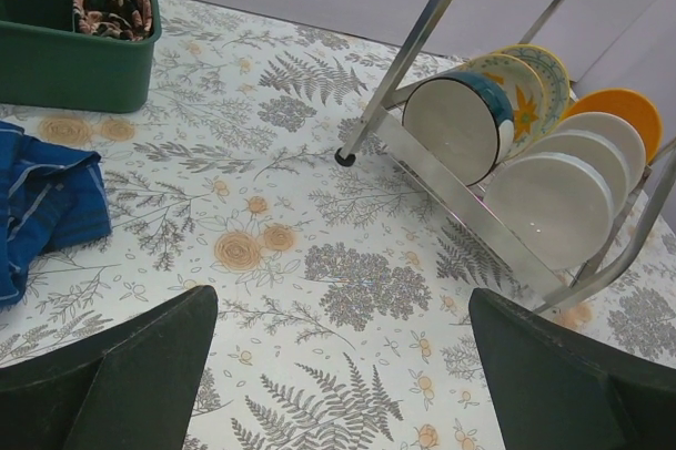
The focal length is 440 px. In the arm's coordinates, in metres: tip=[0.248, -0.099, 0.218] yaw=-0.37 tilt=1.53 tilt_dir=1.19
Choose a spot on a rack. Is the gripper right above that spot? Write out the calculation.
Rack: at (462, 201)
Spot straight below the gripper: (226, 432)
Offset right in the picture ≈ 0.181 m
Offset up in the picture ≈ 0.224 m
Picture right, in the arm's axes = (cos(yaw), sin(yaw)) = (cos(-0.37), sin(-0.37)) = (0.932, -0.362)
Picture up, in the arm's axes = (-sin(yaw), cos(yaw)) = (0.362, 0.932)
Move = offset right × picture right + offset up × picture up = 0.181 × (0.932, -0.362) + 0.224 × (0.362, 0.932) = (0.250, 0.143) m
Goal = tip + move = (0.248, -0.099) + (0.250, 0.143) = (0.498, 0.044) m
Length of the move = √(0.250² + 0.143²) = 0.288 m
Lined up (within 0.02 m)? 0.288 ≥ 0.02, so no
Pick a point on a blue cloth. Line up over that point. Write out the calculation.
Blue cloth: at (52, 195)
Spot straight below the gripper: (226, 432)
Offset right in the picture ≈ -0.153 m
Offset up in the picture ≈ 0.131 m
Picture right, in the arm's axes = (cos(yaw), sin(yaw)) = (cos(-0.37), sin(-0.37)) = (0.932, -0.362)
Picture up, in the arm's axes = (-sin(yaw), cos(yaw)) = (0.362, 0.932)
Move = offset right × picture right + offset up × picture up = -0.153 × (0.932, -0.362) + 0.131 × (0.362, 0.932) = (-0.095, 0.177) m
Goal = tip + move = (0.248, -0.099) + (-0.095, 0.177) = (0.153, 0.078) m
Length of the move = √((-0.095)² + 0.177²) = 0.201 m
Lined up before the move (within 0.02 m)? 0.201 ≥ 0.02, so no
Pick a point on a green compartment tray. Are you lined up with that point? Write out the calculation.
Green compartment tray: at (52, 68)
Spot straight below the gripper: (226, 432)
Offset right in the picture ≈ -0.193 m
Offset up in the picture ≈ 0.240 m
Picture right, in the arm's axes = (cos(yaw), sin(yaw)) = (cos(-0.37), sin(-0.37)) = (0.932, -0.362)
Picture up, in the arm's axes = (-sin(yaw), cos(yaw)) = (0.362, 0.932)
Move = offset right × picture right + offset up × picture up = -0.193 × (0.932, -0.362) + 0.240 × (0.362, 0.932) = (-0.093, 0.294) m
Goal = tip + move = (0.248, -0.099) + (-0.093, 0.294) = (0.155, 0.195) m
Length of the move = √((-0.093)² + 0.294²) = 0.308 m
Lined up (within 0.02 m)? 0.308 ≥ 0.02, so no
